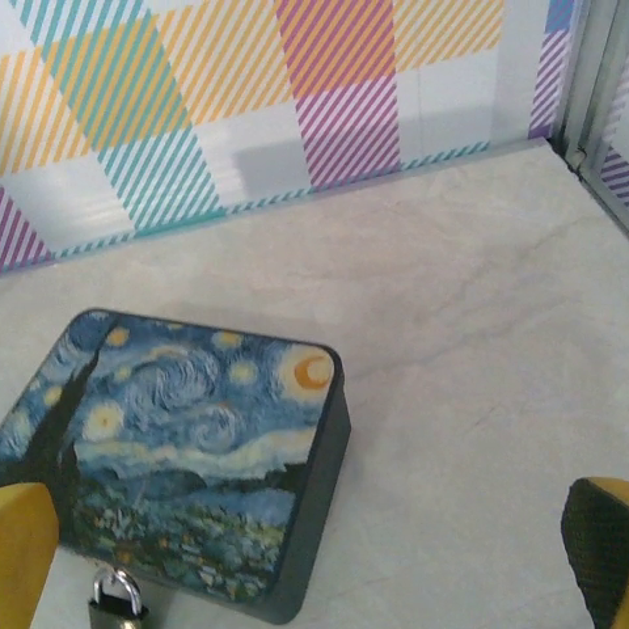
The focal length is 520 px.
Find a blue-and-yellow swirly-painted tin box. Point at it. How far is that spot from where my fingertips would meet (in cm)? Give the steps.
Where the fingertips would meet: at (310, 510), depth ≈ 9.3 cm
Blue-and-yellow swirly-painted tin box: at (184, 444), depth ≈ 25.1 cm
Ahead = object depth − fingertip depth = 25.1 − 9.3 = 15.8 cm
Right of the fingertips ≈ -5.9 cm
Down from the fingertips ≈ 2.8 cm
Distance = √(ahead² + right² + down²) = √(15.8² + (-5.9)² + 2.8²) = 17.1 cm
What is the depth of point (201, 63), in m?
0.40
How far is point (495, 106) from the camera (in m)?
0.47
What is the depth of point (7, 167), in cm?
42.8
